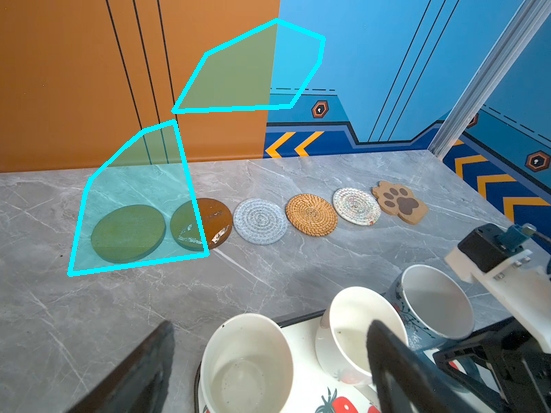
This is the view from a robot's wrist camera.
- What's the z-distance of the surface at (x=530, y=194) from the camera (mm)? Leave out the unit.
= 584
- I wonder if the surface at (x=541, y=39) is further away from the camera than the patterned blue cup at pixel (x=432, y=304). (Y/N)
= Y
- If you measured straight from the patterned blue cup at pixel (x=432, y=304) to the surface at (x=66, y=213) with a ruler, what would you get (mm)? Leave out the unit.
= 593
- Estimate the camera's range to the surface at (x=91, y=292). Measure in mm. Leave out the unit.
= 325
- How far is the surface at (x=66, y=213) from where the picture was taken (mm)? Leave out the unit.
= 402
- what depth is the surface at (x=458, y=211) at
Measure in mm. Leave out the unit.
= 562
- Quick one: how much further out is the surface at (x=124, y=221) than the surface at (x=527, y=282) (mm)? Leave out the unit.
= 204
